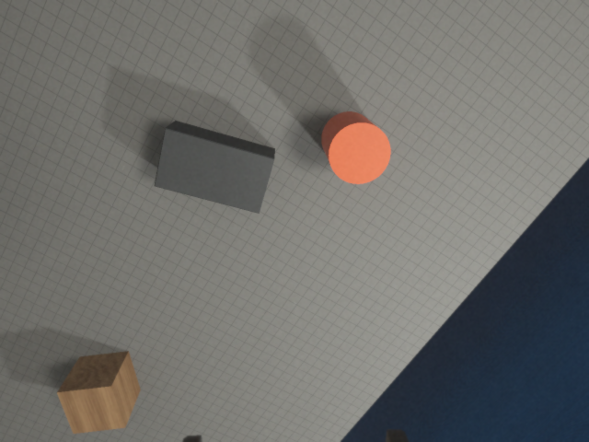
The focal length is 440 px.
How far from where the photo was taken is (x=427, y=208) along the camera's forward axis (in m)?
0.450

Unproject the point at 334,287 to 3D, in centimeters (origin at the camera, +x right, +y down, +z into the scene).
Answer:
(4.3, 7.2, 48.0)

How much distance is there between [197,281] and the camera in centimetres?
47.2

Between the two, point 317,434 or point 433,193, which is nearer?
point 433,193

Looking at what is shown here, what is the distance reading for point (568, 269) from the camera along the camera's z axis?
0.647m

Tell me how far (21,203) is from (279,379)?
0.335 metres

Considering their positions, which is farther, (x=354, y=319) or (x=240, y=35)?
(x=354, y=319)

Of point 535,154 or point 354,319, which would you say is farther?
point 354,319

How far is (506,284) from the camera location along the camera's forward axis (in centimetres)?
74.1

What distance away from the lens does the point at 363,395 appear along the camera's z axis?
21.11 inches

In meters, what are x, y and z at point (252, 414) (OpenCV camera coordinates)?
(-0.051, 0.237, 0.541)

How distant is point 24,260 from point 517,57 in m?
0.518

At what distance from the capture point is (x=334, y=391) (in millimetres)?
533

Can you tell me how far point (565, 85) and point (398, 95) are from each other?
0.156m

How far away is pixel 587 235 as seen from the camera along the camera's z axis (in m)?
0.648

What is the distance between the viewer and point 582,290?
60.9 cm

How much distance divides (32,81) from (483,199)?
0.439 m

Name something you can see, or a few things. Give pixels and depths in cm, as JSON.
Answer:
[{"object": "box", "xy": [213, 166], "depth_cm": 38.3}, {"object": "cylinder", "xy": [355, 147], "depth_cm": 35.8}, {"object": "cube", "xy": [99, 392], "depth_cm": 45.1}]
